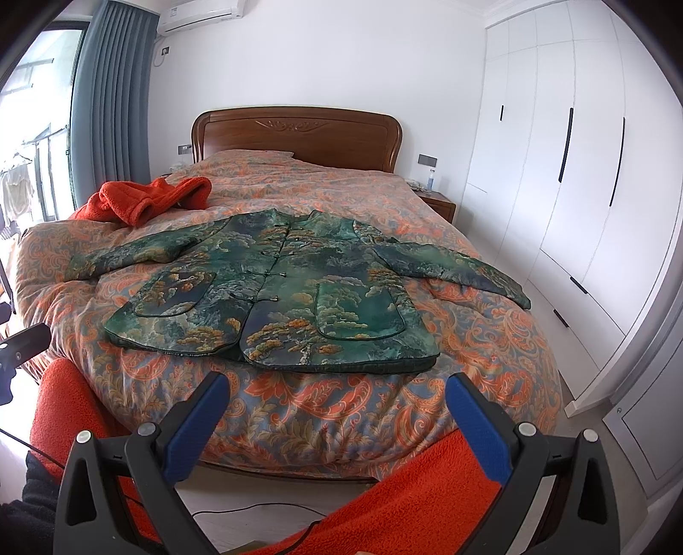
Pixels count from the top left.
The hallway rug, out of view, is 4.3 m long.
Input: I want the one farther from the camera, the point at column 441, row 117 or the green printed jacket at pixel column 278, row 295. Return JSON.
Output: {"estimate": "point at column 441, row 117"}
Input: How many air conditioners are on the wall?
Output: There is one air conditioner on the wall.
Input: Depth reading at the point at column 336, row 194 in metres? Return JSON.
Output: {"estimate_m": 1.150}
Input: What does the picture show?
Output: A bedroom seen past a gripper's two jaws, with a green patterned jacket spread out on a bed with floral bedding, and white wardrobes to the right.
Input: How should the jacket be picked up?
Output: Grip the fabric gently and lift slowly.
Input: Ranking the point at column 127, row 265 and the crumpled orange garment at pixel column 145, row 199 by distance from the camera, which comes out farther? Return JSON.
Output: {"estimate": "crumpled orange garment at pixel column 145, row 199"}
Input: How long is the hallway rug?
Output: The hallway rug is 4.3 m long.
